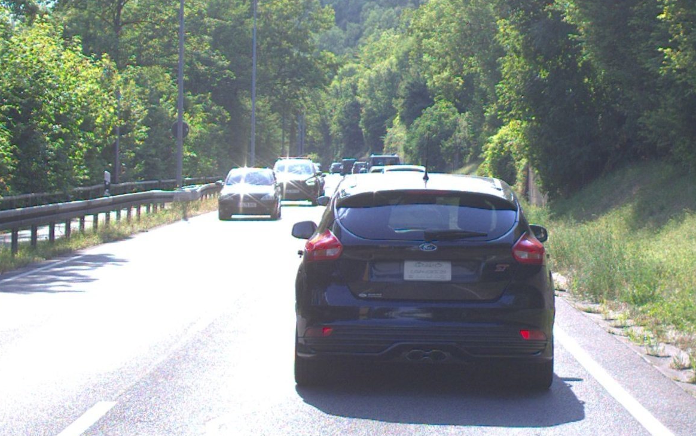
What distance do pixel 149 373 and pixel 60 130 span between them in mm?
39840

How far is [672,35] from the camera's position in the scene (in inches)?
1460

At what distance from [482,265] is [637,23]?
27.8 m

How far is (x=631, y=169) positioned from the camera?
49785mm

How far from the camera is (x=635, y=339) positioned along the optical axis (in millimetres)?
18328

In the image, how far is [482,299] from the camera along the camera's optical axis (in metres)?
13.2

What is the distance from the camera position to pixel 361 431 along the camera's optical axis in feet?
38.4

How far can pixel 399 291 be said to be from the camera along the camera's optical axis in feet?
43.5

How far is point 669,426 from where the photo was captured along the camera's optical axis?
12.2 metres

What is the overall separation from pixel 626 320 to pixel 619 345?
3077 millimetres

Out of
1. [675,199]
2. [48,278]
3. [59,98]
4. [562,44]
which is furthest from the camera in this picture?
[59,98]

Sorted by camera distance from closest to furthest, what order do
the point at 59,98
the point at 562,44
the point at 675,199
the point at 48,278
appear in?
the point at 48,278 → the point at 675,199 → the point at 562,44 → the point at 59,98

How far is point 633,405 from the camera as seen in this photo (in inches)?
520

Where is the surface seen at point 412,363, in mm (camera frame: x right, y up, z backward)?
(421, -950, -13475)

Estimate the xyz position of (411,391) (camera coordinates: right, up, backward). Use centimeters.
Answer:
(43, -116, -1384)

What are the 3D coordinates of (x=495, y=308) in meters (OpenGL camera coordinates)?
(0.95, -0.58, -13.17)

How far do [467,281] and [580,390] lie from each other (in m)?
1.43

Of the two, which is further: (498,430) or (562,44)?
(562,44)

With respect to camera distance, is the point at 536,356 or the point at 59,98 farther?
the point at 59,98

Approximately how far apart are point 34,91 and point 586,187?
586 inches

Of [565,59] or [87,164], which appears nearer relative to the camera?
[565,59]

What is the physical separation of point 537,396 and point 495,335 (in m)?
0.69

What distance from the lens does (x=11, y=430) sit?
38.7 feet
